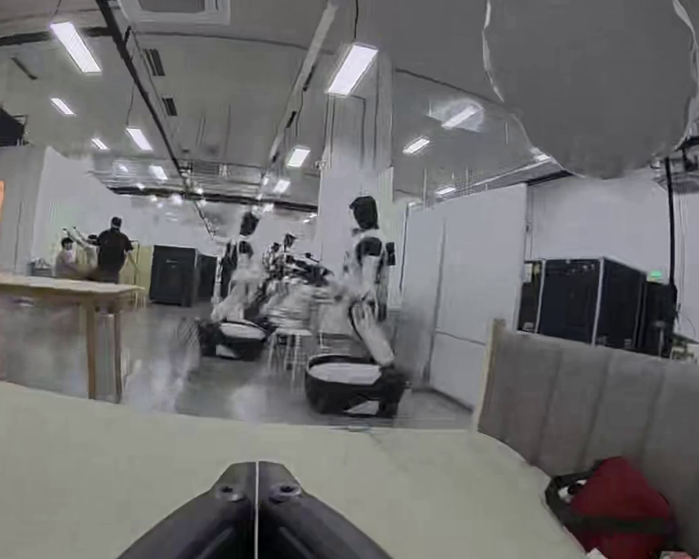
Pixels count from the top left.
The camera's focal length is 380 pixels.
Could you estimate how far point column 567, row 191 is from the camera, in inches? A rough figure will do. 278 in, roughly.
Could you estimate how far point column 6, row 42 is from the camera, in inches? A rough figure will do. 108 in, roughly.
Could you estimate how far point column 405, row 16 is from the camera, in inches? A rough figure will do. 187 in, roughly.
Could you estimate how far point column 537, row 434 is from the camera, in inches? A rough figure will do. 36 in, roughly.
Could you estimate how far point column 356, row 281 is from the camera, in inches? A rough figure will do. 100 in, roughly.
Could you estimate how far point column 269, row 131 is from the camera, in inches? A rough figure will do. 324 in, roughly.
